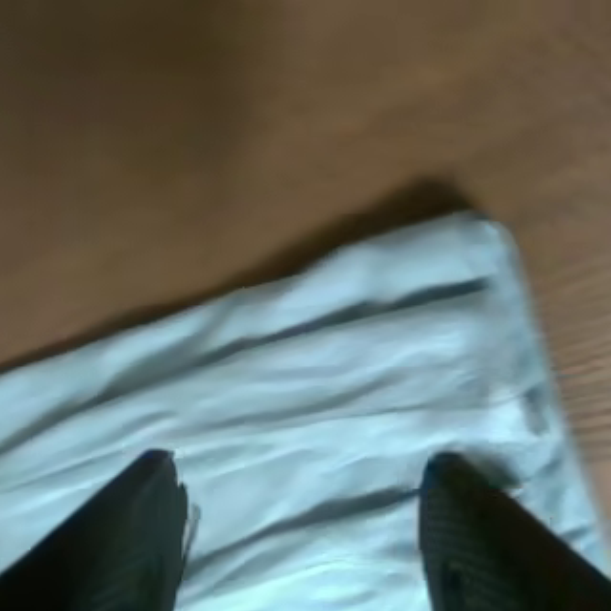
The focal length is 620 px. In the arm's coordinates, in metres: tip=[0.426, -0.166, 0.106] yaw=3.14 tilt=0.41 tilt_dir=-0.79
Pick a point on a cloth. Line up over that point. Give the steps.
Cloth: at (363, 365)
Going straight down, the gripper lands at: (401, 405)
Gap right in the picture ~ -0.012 m
Gap up in the picture ~ 0.012 m
Picture right, in the arm's axes = (cos(yaw), sin(yaw)) = (cos(3.14), sin(3.14)) = (-1.000, 0.002)
Picture up, in the arm's axes = (-sin(yaw), cos(yaw)) = (-0.002, -1.000)
Move = gap right * picture right + gap up * picture up = -0.012 * (-1.000, 0.002) + 0.012 * (-0.002, -1.000) = (0.012, -0.012) m
Goal = tip + move = (0.426, -0.166) + (0.012, -0.012) = (0.438, -0.178) m
Length of the move = sqrt(0.012**2 + (-0.012)**2) = 0.017 m
Lined up to begin with (within 0.02 m)? 0.017 < 0.02, so yes
